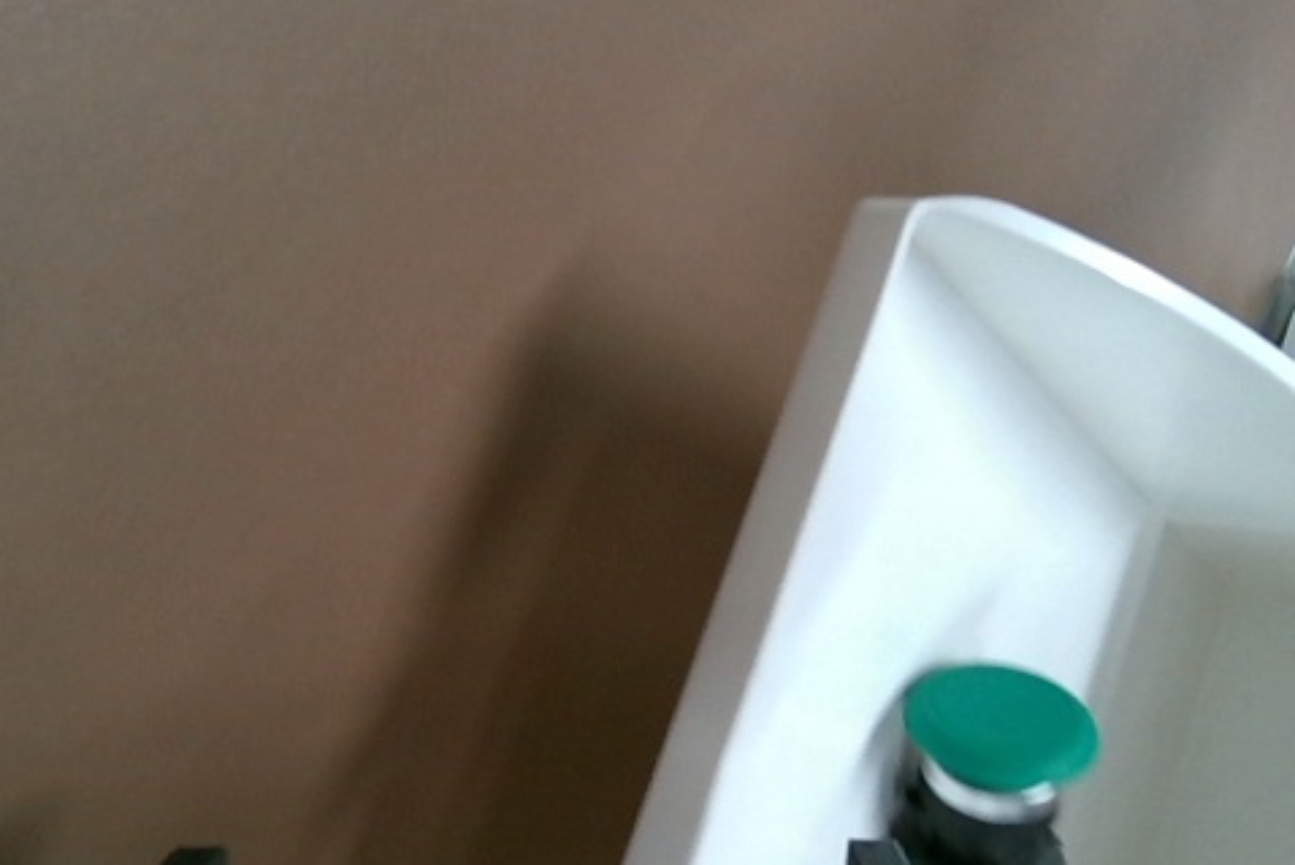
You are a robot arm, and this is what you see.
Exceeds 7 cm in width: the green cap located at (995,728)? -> No.
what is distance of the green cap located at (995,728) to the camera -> 22 cm.
